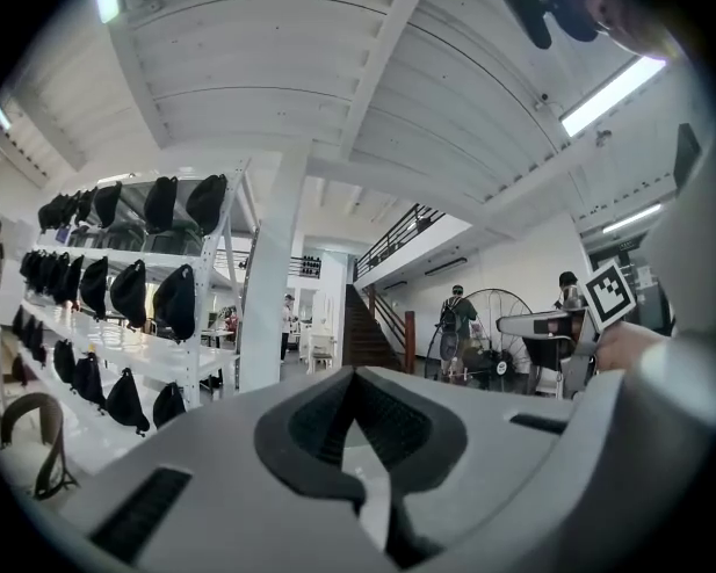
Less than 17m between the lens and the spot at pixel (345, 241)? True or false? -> True.
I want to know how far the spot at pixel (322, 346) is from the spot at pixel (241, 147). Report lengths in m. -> 3.17m.
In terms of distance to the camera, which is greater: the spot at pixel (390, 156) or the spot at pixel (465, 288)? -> The spot at pixel (465, 288).
